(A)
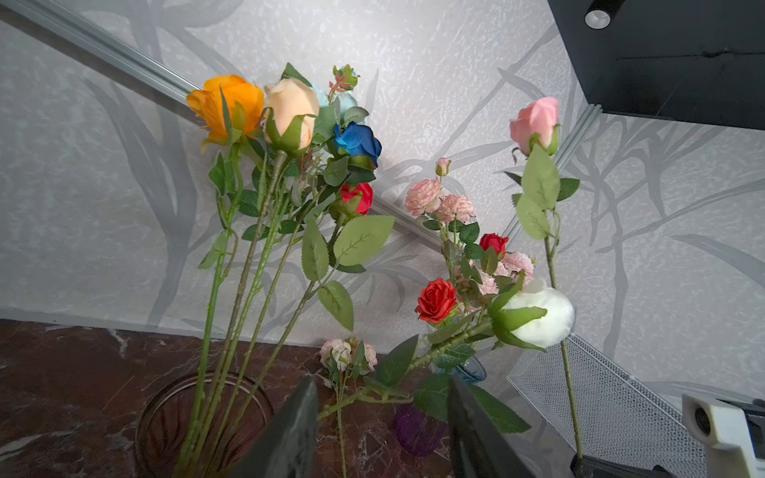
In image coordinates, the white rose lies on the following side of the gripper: right.
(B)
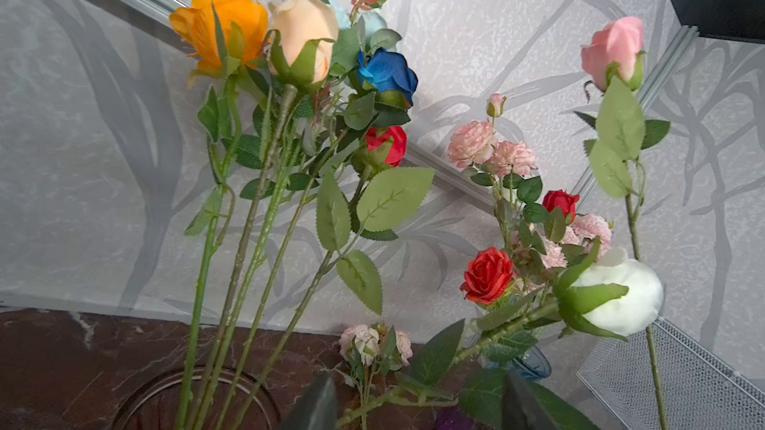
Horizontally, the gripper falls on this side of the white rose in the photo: left
